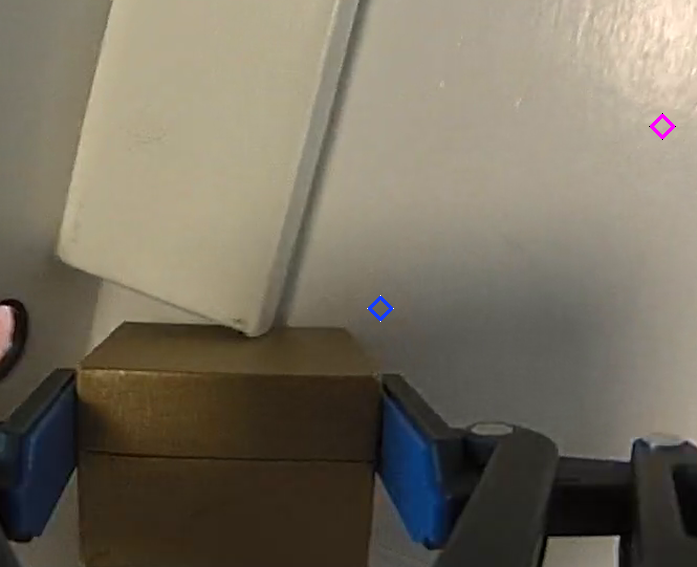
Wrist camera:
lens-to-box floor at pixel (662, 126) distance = 17.5 centimetres
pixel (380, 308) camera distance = 19.8 centimetres
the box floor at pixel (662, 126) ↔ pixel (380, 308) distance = 8.3 centimetres
